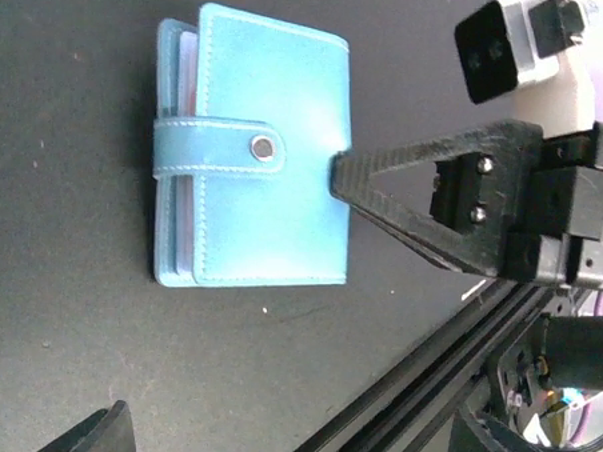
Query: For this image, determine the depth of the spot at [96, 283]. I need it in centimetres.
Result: About 18.6cm.
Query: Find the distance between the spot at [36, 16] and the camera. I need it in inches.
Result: About 7.2in.
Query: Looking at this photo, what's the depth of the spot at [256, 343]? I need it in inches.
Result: About 9.3in.
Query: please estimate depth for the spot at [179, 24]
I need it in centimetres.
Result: About 20.4cm.
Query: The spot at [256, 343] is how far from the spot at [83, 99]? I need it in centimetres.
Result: About 12.5cm.
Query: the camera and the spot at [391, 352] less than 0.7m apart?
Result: Yes.
